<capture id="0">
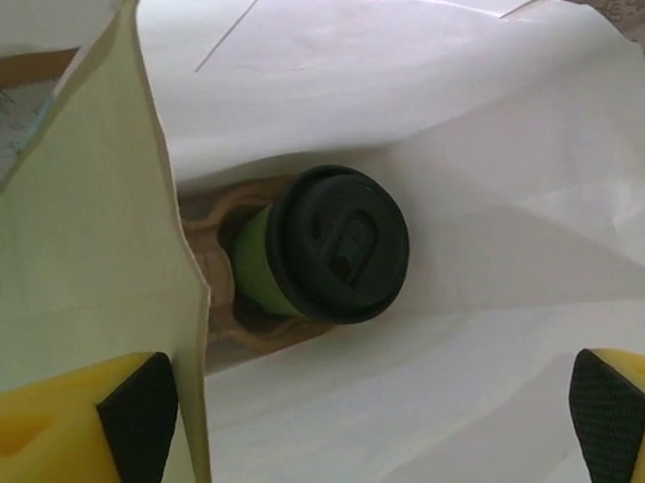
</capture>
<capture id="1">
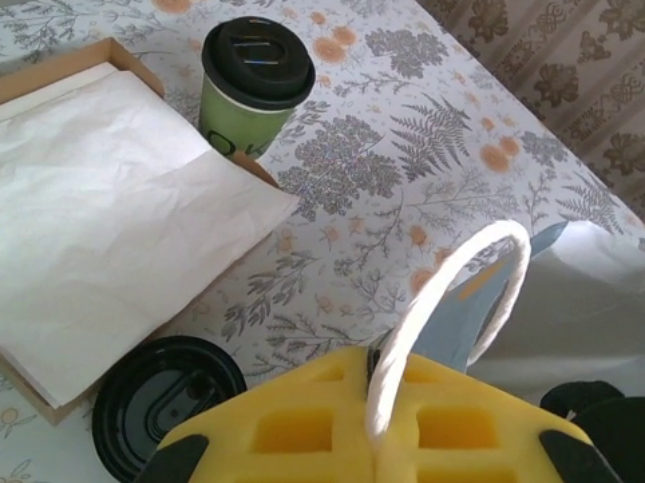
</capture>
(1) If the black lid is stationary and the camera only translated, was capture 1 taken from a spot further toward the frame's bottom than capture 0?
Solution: yes
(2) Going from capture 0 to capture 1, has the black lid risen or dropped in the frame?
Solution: risen
